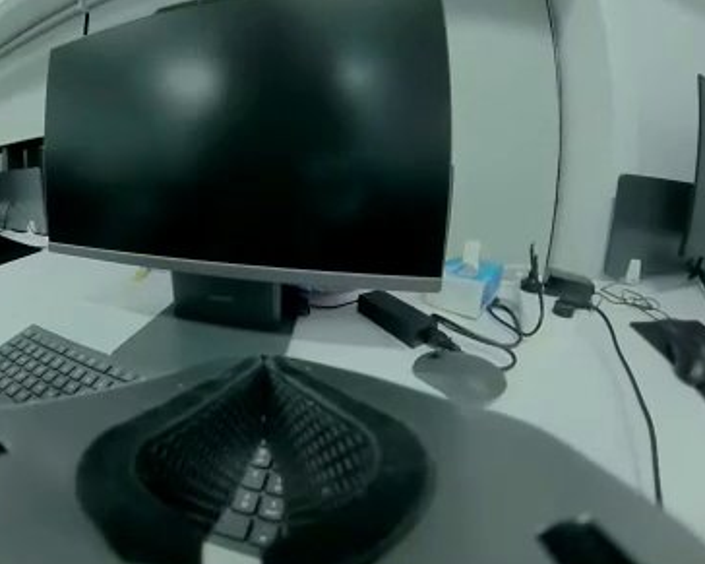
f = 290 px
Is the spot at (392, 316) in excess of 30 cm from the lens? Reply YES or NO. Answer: YES.
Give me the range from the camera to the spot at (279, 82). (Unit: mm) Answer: 241 mm.
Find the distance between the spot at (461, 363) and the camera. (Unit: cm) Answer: 37.2 cm.
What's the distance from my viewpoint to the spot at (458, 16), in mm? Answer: 662 mm.
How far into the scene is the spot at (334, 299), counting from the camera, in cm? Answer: 51.8 cm.
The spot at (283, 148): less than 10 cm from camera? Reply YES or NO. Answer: NO.
